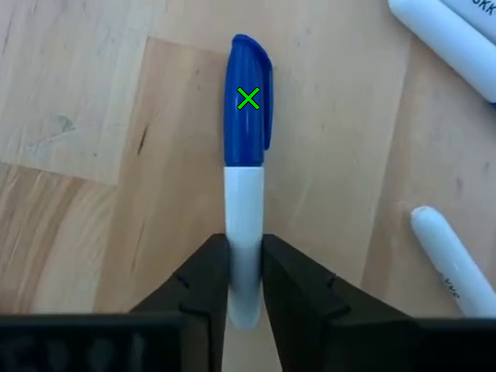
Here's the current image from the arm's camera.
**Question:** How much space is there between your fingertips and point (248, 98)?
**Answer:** 4.7 centimeters

